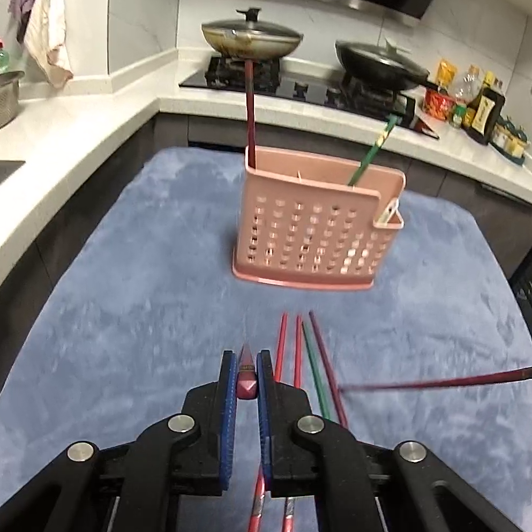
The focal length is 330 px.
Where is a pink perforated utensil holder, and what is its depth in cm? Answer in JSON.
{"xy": [309, 232], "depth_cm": 34.7}
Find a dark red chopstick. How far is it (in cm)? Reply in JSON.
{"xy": [321, 345], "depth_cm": 35.0}
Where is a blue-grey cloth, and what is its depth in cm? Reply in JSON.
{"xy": [136, 326], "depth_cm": 34.3}
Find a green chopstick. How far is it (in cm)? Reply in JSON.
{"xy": [386, 132], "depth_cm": 32.6}
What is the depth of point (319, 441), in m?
0.070
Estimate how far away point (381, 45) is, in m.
0.993
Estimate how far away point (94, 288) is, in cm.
37.0
